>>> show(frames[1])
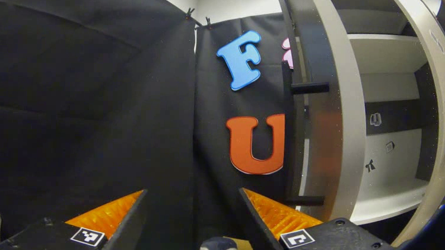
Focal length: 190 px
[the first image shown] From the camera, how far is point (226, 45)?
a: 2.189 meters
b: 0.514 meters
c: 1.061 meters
c: 1.061 meters
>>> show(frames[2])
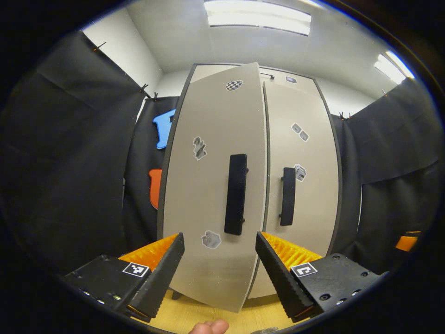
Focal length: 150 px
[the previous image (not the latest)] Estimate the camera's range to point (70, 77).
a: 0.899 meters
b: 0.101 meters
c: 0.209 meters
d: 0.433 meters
d: 0.433 meters
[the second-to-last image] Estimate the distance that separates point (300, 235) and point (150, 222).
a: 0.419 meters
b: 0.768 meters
b: 0.768 meters
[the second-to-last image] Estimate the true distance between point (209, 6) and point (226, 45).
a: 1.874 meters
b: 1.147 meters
b: 1.147 meters
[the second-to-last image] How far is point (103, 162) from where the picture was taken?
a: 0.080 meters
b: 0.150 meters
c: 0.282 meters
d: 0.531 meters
d: 0.531 meters
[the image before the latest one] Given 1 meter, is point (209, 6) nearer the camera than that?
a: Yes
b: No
b: No
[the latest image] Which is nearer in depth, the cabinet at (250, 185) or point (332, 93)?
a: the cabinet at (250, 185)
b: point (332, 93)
a: the cabinet at (250, 185)
